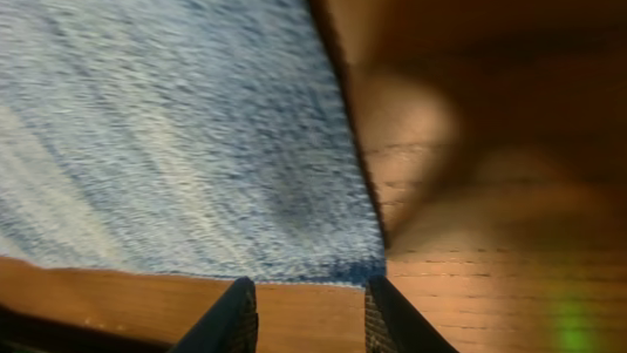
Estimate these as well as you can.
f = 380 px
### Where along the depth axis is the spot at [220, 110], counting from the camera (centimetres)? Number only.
8.7

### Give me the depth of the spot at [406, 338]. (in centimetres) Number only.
6.7

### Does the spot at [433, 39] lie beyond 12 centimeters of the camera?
no

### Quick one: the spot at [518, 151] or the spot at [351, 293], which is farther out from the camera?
spot at [351, 293]

